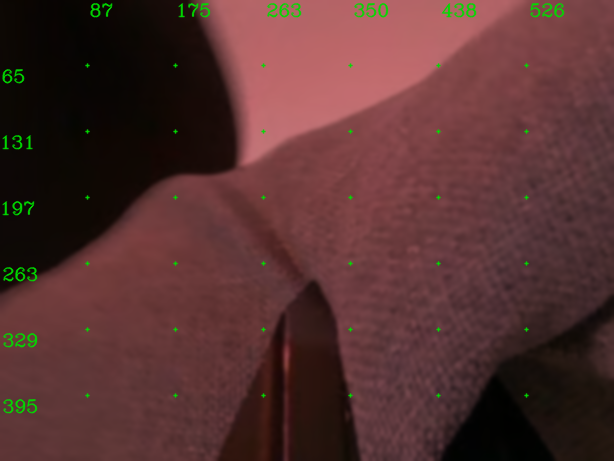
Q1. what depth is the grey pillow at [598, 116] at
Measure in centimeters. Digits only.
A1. 6.7

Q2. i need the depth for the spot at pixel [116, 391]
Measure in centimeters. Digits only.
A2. 11.9

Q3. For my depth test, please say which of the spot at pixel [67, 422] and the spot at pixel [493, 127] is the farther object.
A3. spot at pixel [67, 422]

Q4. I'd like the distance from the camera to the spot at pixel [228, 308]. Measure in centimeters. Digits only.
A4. 12.0

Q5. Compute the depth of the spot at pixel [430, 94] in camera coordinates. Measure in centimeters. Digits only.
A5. 8.6

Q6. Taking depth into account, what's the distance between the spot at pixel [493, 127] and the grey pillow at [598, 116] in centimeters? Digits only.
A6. 1.0

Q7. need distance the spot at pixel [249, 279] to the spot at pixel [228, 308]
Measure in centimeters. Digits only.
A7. 0.6

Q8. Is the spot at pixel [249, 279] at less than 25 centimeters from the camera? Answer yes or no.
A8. yes

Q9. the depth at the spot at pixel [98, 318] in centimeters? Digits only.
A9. 13.1

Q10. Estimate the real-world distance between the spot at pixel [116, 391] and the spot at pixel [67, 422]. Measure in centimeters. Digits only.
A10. 0.9

